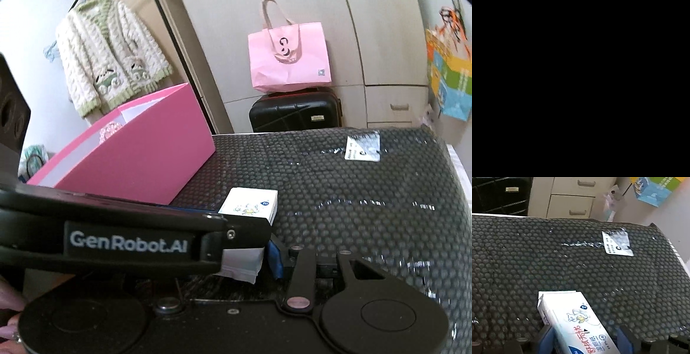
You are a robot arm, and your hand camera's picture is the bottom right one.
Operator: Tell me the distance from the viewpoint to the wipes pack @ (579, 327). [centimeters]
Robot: 16.7 centimeters
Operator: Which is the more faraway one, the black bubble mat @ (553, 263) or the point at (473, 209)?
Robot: the point at (473, 209)
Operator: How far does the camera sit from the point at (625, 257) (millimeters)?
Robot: 289 millimeters
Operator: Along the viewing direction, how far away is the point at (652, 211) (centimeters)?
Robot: 86.1 centimeters
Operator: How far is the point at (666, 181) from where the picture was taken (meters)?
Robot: 0.687 meters
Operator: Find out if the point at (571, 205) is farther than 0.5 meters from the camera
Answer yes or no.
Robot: yes
